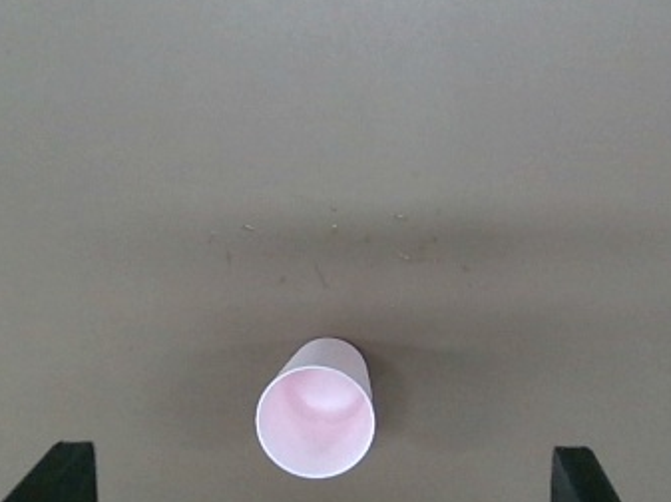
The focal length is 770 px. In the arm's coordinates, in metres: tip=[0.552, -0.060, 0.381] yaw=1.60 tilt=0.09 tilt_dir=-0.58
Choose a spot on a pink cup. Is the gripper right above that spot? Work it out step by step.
Pink cup: at (315, 413)
Going straight down, the gripper lands at: (391, 168)
Error right in the image ≈ -0.057 m
Error up in the image ≈ -0.174 m
Image right, in the arm's axes = (cos(yaw), sin(yaw)) = (cos(1.60), sin(1.60)) = (-0.029, 1.000)
Image up, in the arm's axes = (-sin(yaw), cos(yaw)) = (-1.000, -0.029)
Move = error right · image right + error up · image up = -0.057 · (-0.029, 1.000) + (-0.174) · (-1.000, -0.029) = (0.176, -0.052) m
Target = tip + move = (0.552, -0.060) + (0.176, -0.052) = (0.728, -0.112) m
Distance to move = √(0.176² + (-0.052)²) = 0.184 m
Lined up (within 0.02 m)? 0.184 ≥ 0.02, so no
